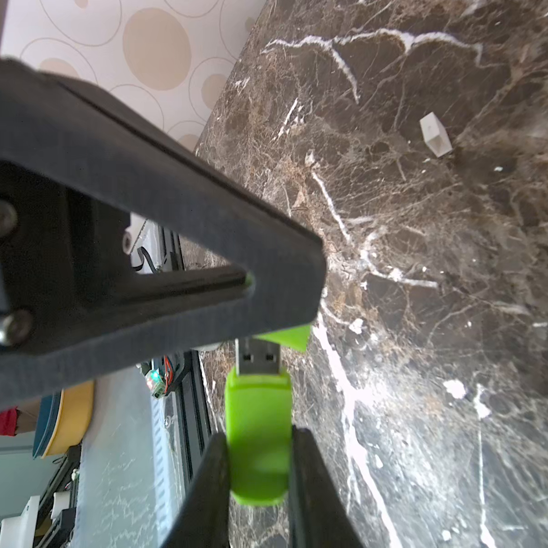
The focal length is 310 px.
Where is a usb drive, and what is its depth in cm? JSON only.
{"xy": [259, 413], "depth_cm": 8.4}
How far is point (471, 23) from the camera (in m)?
0.184
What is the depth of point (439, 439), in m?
0.149
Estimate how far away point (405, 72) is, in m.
0.214
